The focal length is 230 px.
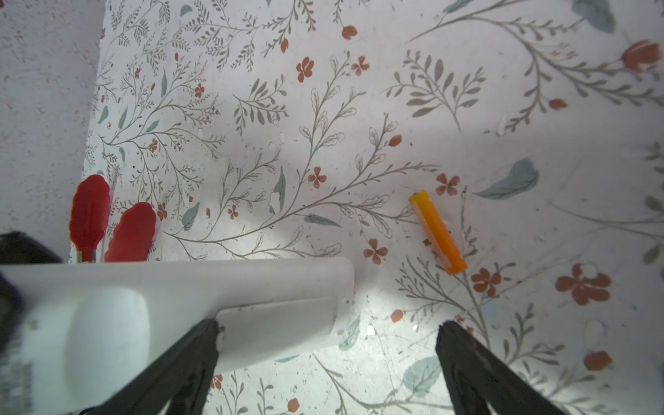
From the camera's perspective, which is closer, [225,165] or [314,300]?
[314,300]

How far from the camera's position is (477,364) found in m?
0.071

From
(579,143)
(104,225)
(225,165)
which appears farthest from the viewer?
(104,225)

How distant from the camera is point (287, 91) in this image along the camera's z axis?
7.22 inches

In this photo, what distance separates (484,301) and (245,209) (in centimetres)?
17.3

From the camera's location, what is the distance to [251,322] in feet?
0.329

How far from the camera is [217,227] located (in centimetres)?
21.0

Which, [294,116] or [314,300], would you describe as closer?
[314,300]

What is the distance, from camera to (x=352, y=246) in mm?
151

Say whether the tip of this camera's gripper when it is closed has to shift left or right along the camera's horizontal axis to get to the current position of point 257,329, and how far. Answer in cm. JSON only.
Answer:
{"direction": "left", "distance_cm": 3.1}

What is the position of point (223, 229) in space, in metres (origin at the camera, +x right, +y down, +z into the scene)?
(-0.095, 0.024, 0.207)

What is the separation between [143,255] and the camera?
254 millimetres

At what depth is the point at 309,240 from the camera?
166 millimetres

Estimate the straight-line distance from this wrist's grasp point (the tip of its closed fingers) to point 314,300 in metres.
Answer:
0.026

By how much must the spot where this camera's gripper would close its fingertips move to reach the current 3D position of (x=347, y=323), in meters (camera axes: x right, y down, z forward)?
(0.011, 0.016, 0.041)

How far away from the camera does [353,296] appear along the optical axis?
148mm

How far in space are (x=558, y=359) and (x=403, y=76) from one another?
0.506ft

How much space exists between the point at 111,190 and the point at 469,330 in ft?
1.358

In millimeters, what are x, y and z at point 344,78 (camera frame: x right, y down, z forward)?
(11, -79, 161)

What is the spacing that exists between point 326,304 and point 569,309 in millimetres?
110

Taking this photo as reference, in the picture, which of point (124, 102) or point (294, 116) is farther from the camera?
point (124, 102)

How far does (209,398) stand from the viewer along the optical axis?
201mm

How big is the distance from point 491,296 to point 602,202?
0.060 meters

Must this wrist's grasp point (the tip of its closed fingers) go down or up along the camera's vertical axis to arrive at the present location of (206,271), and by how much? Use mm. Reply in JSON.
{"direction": "up", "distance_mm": 23}

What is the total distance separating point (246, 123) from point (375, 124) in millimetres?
116

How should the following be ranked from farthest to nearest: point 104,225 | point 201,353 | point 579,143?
point 104,225 → point 579,143 → point 201,353

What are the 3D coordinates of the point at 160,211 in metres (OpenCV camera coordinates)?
(-0.184, 0.011, 0.253)
